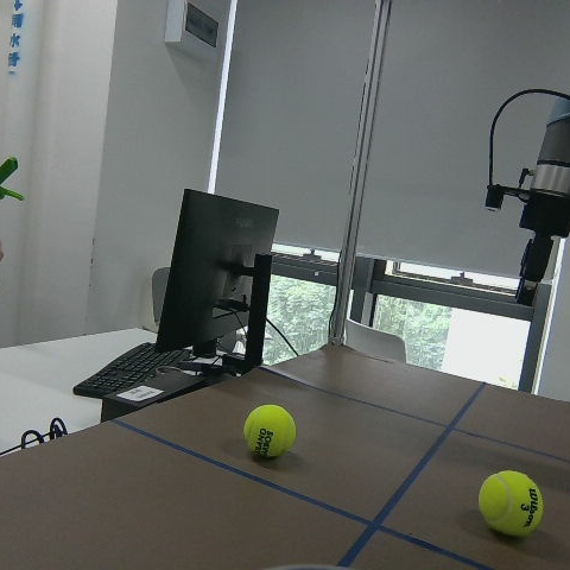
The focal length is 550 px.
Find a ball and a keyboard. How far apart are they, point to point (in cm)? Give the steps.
Ball: pixel (511, 505), depth ≈ 59.7 cm
Keyboard: pixel (139, 362), depth ≈ 135.8 cm
Offset in the image plane ≈ 61.1 cm
Depth offset = 135.8 - 59.7 = 76.1 cm
Total distance = sqrt(offset in the image plane^2 + depth offset^2) = sqrt(61.1^2 + 76.1^2) = 97.6 cm
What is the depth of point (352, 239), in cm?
143.7
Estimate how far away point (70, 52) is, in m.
2.34
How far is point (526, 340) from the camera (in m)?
2.60
